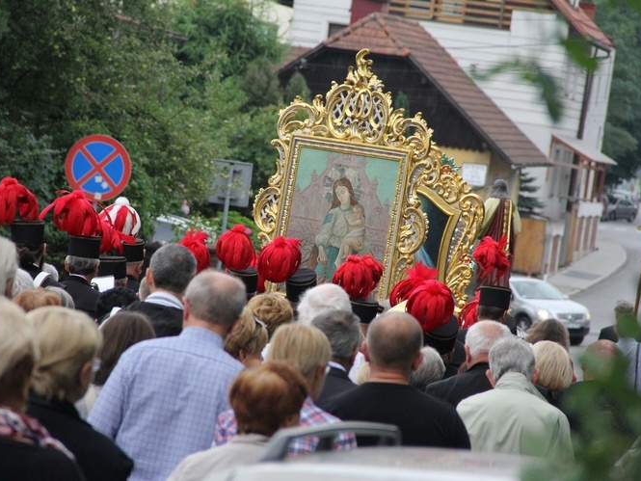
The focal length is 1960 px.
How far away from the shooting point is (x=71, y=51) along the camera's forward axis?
26282mm

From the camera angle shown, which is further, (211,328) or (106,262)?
(106,262)

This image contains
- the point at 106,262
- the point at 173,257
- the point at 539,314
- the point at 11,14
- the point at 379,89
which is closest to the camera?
the point at 173,257

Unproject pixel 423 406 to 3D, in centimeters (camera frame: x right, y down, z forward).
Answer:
(42, 67, 795)

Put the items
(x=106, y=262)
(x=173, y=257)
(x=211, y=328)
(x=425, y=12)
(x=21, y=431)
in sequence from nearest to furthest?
(x=21, y=431), (x=211, y=328), (x=173, y=257), (x=106, y=262), (x=425, y=12)

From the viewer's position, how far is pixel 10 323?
217 inches

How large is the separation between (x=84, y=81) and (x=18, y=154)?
8.06 ft

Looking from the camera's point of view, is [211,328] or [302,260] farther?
[302,260]

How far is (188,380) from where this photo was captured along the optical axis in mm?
7559

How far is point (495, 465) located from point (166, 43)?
88.3 feet

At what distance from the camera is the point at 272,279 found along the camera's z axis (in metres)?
16.1

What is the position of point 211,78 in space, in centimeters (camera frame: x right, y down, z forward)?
(-206, -306, 3700)

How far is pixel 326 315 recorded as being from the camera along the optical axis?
8.81m

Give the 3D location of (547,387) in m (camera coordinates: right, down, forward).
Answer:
(1.33, 0.86, 11.44)

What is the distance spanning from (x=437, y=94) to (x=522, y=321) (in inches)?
540

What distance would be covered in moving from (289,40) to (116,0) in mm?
42154

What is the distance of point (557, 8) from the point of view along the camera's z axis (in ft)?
10.5

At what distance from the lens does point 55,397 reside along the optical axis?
6310 millimetres

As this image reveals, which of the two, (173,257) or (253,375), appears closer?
(253,375)

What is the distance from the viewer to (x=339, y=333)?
345 inches

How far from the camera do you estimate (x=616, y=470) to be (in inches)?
121

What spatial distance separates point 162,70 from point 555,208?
47.6 m

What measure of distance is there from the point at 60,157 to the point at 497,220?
28.3 ft
